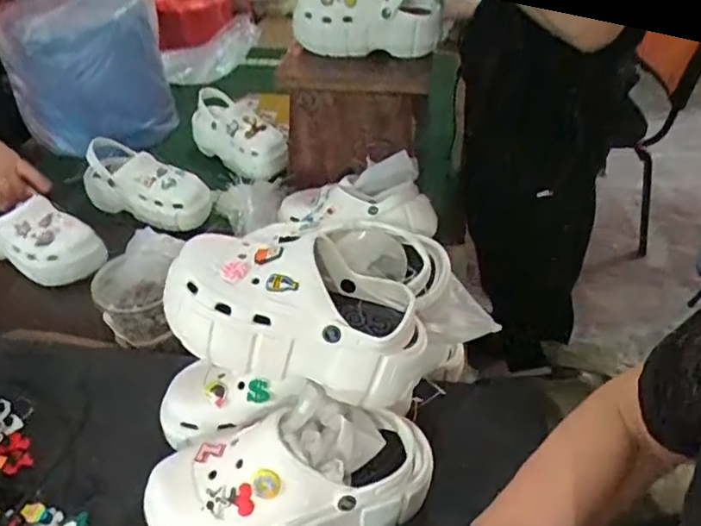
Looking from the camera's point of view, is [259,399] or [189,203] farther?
[189,203]

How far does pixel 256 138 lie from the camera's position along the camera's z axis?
128.8 centimetres

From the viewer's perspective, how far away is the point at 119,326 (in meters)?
0.838

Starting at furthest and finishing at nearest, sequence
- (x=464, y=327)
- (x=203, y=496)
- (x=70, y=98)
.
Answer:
(x=70, y=98), (x=464, y=327), (x=203, y=496)

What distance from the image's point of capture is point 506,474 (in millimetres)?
666

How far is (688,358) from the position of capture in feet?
1.016

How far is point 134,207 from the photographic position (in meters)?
1.162

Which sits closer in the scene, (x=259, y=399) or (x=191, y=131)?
(x=259, y=399)

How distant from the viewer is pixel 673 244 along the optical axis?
7.016 feet

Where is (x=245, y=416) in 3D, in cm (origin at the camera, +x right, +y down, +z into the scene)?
(-10.4, 15.2, 58.9)

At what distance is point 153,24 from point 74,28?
19.9cm

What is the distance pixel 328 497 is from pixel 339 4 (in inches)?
35.60

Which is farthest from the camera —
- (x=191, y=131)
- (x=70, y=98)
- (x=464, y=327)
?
(x=191, y=131)

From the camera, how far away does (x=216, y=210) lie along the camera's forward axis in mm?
1223

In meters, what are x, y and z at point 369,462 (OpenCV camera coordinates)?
(0.017, 0.182, 0.544)

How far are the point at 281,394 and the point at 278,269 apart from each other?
0.440ft

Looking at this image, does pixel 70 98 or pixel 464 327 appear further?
pixel 70 98

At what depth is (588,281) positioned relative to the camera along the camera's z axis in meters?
2.067

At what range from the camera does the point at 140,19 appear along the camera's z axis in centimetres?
131.5

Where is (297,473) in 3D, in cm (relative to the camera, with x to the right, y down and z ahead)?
(-4.5, 17.8, 50.5)

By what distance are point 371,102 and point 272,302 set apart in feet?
2.108

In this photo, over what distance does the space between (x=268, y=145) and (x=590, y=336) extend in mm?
1371

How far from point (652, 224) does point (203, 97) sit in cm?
144.9
